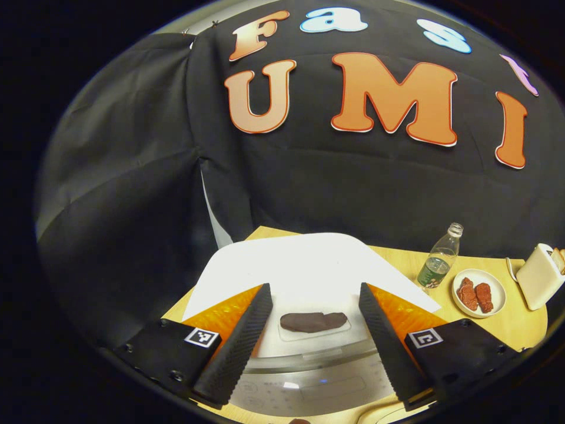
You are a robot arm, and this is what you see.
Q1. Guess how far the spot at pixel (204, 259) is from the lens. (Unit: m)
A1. 0.938 metres.

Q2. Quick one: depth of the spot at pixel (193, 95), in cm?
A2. Approximately 64.7 centimetres.

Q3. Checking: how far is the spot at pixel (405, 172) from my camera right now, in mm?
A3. Roughly 438 millimetres.

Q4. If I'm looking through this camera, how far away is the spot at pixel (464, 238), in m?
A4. I'd say 0.407 metres.

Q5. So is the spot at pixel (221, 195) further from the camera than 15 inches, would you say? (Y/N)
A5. Y

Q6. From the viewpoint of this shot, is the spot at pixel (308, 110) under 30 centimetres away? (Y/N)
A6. N

